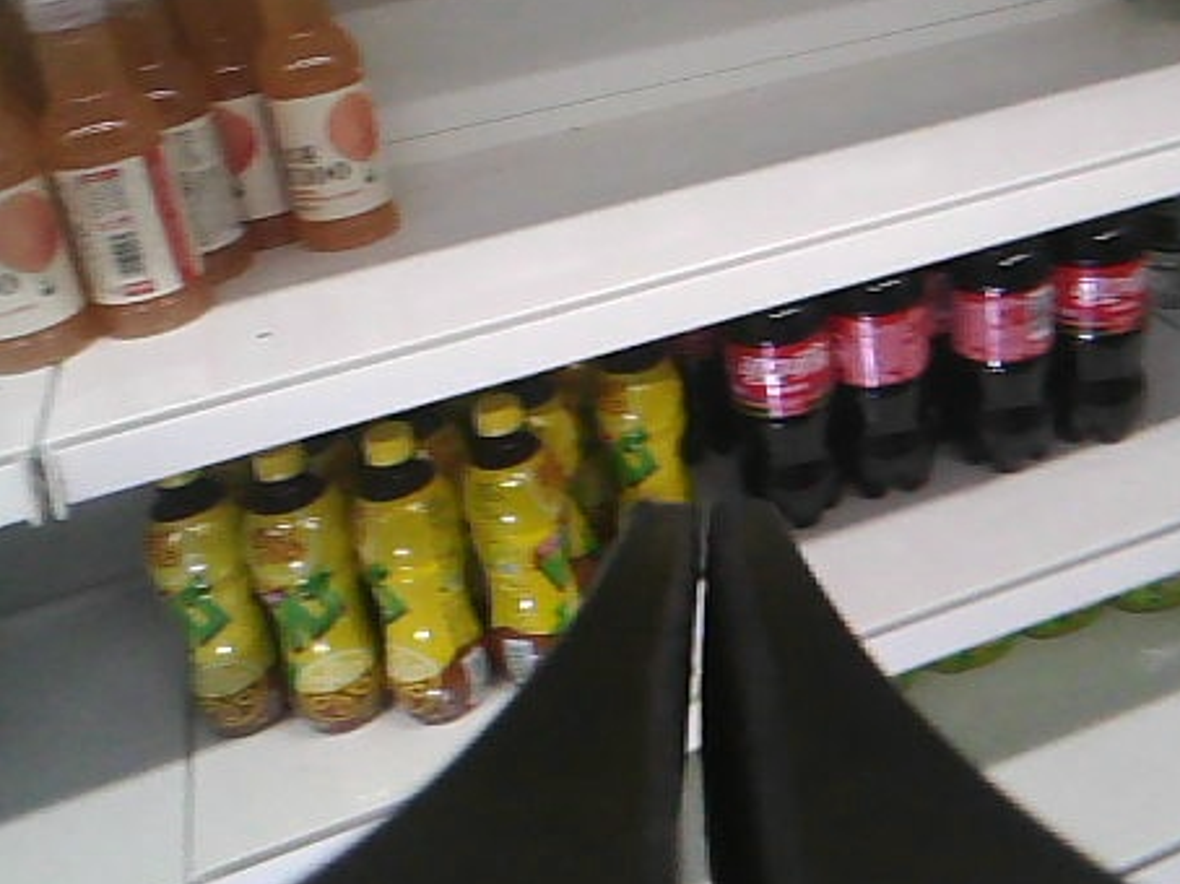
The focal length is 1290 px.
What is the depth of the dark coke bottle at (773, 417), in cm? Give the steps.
Actual size: about 6.4 cm
Edges: (741, 422), (826, 410)
Size in pixels = sqrt((826 - 741)^2 + (422 - 410)^2) = 86 px
Depth = focal length * actual size / size in pixels = 1290 * 6.4 / 86 = 96.0 cm
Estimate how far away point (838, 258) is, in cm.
76.3
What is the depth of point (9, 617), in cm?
101.5
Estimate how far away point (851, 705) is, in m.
0.082
